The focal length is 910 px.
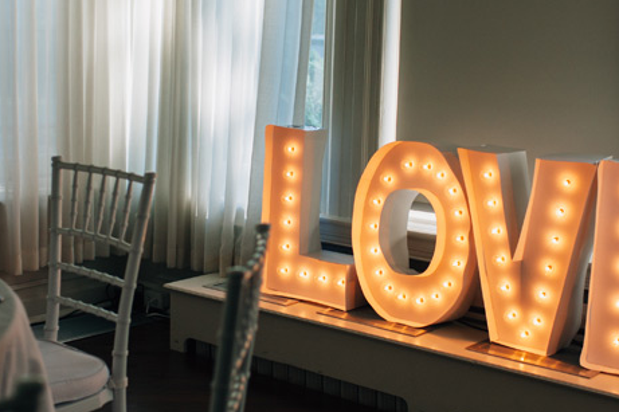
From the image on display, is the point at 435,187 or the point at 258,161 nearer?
the point at 435,187

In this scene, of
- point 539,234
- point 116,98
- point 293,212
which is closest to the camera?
point 539,234

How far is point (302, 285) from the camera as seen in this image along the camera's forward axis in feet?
11.8

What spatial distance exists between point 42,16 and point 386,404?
2.19 m

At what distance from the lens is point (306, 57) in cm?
380

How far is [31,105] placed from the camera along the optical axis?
152 inches

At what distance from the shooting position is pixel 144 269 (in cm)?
459

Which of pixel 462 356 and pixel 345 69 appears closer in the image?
pixel 462 356

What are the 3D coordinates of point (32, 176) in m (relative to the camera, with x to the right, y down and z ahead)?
(-1.20, -0.13, 3.89)

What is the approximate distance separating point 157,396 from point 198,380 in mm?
234

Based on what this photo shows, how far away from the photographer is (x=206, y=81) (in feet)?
13.6

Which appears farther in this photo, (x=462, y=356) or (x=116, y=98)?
(x=116, y=98)

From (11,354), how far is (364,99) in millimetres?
2397

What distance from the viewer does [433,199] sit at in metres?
3.22

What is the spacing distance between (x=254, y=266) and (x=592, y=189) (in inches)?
71.1

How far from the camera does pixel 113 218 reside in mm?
2383

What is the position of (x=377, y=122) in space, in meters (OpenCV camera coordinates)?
(0.28, -0.34, 3.71)

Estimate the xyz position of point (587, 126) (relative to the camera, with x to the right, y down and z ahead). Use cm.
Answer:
(98, -28, 324)

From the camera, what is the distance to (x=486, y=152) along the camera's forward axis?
309 cm

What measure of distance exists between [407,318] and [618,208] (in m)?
0.87

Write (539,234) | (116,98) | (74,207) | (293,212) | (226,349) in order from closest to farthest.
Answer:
(226,349) → (74,207) → (539,234) → (293,212) → (116,98)

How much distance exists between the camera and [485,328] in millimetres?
3377

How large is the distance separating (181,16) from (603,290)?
2330 mm
